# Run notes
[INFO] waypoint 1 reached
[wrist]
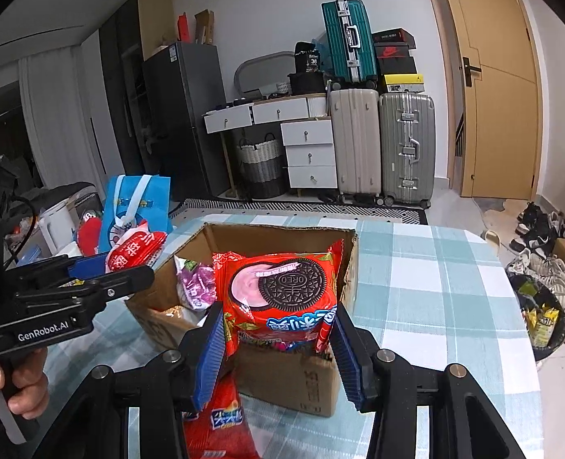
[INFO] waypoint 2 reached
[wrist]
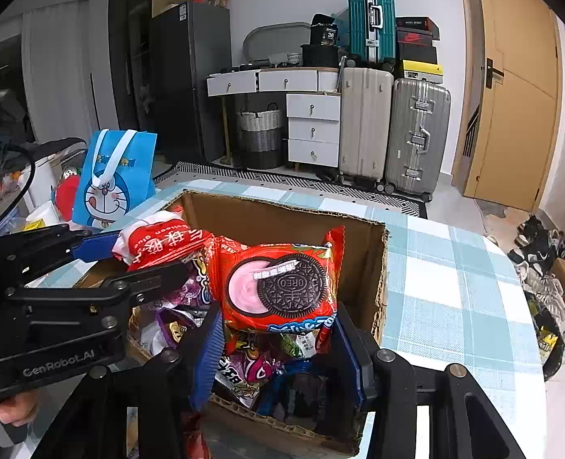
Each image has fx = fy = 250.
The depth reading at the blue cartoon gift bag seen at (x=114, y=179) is 48.3 cm.
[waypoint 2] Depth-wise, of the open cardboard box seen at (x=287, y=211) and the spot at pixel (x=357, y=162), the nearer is the open cardboard box seen at (x=287, y=211).
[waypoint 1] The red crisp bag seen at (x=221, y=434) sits 14.5 cm from the camera.
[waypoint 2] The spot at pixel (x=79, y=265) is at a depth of 33.6 cm.
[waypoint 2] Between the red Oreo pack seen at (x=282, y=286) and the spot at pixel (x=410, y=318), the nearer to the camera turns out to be the red Oreo pack seen at (x=282, y=286).
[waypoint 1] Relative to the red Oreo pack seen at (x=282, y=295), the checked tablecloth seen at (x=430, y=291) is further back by 21.0 cm.
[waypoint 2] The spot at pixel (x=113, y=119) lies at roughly 230.7 cm from the camera.
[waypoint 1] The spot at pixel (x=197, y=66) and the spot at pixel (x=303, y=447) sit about 241.9 cm from each other.
